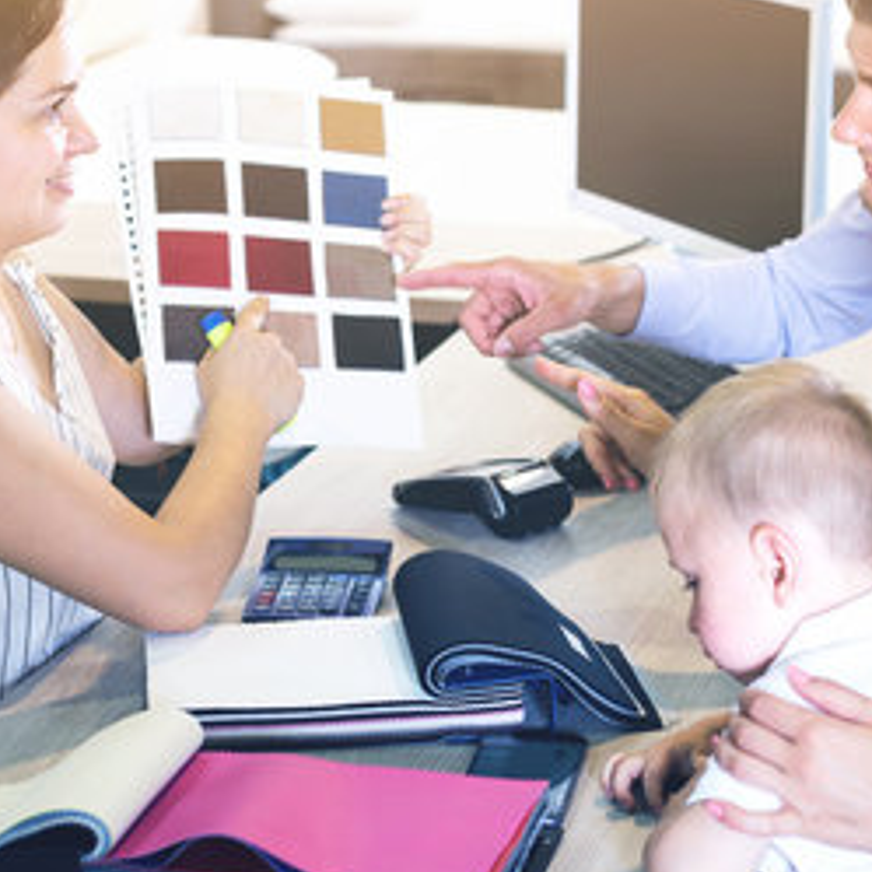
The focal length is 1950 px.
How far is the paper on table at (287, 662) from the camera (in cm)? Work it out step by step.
Edge pixels: (144, 673), (412, 659)
True span ≈ 20.2 cm
Span in pixels = √((412 − 144)² + (673 − 659)²) = 268 px
Depth = focal length × true span / span in pixels = 1950 × 20.2 / 268 = 147.0 cm
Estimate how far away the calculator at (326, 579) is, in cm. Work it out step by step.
Edge pixels: (255, 579), (388, 579)
True span ≈ 11.1 cm
Span in pixels = 388 − 255 = 133 px
Depth = focal length × true span / span in pixels = 1950 × 11.1 / 133 = 162.7 cm
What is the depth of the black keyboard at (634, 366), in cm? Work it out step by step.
Edge pixels: (507, 365), (735, 372)
True span ≈ 26.5 cm
Span in pixels = √((735 − 507)² + (372 − 365)²) = 228 px
Depth = focal length × true span / span in pixels = 1950 × 26.5 / 228 = 226.6 cm
